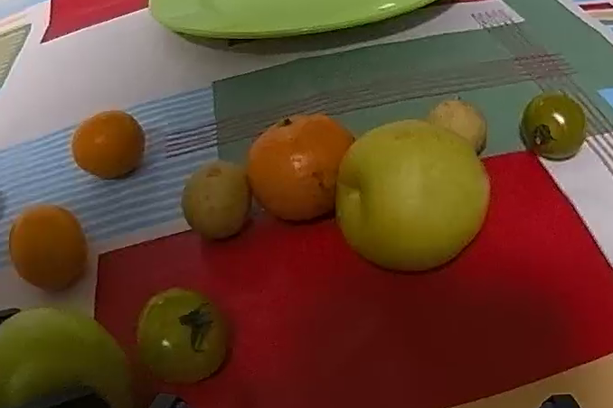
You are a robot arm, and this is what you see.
### Find the real distance, not the image one, between the smaller green fruit located at 183,334 and the green apple located at 413,191. Round it.
The real-world distance between the smaller green fruit located at 183,334 and the green apple located at 413,191 is approximately 8cm.

### the green apple located at 413,191, width
Round it.
The breadth of the green apple located at 413,191 is about 5cm.

### Estimate the camera's range to the smaller green fruit located at 183,334. Round it.
From the lens, the smaller green fruit located at 183,334 is about 16cm away.

### What's the camera's distance to the green apple located at 413,191? Round it.
From the lens, the green apple located at 413,191 is about 16cm away.

